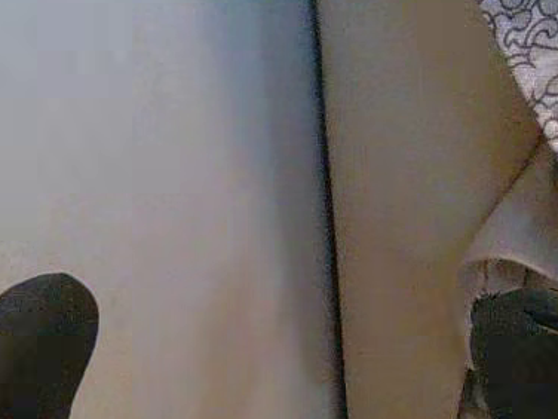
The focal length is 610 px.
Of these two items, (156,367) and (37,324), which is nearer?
(37,324)

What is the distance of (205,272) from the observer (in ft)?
1.273

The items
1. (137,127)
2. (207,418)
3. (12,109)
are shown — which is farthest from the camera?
(207,418)

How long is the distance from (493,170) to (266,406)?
0.956ft

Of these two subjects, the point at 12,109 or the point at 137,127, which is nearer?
the point at 12,109

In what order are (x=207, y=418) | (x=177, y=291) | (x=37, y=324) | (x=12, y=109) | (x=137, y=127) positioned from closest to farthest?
(x=37, y=324)
(x=12, y=109)
(x=137, y=127)
(x=177, y=291)
(x=207, y=418)

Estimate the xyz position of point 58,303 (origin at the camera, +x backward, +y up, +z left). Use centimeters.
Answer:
(-8.7, -1.4, 3.2)

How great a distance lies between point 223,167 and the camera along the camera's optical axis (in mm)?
372

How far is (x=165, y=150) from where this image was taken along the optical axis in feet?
1.052

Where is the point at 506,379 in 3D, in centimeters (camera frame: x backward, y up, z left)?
(-9.2, -2.6, -3.4)

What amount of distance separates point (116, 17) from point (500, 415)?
0.232 meters

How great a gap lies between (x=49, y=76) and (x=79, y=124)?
0.086 ft

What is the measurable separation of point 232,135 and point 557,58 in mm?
174

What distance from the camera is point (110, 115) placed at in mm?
277

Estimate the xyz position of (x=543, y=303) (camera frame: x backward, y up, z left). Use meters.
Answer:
(-0.091, -0.014, -0.038)

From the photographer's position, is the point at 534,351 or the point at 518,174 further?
the point at 518,174

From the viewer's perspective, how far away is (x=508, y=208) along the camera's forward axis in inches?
15.04

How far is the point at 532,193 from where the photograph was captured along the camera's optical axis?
14.28 inches

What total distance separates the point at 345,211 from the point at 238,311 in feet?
0.427

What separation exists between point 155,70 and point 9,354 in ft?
0.800

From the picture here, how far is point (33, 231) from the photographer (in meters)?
0.253

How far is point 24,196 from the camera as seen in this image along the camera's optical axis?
0.244 meters

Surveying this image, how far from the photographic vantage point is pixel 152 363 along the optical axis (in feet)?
1.185
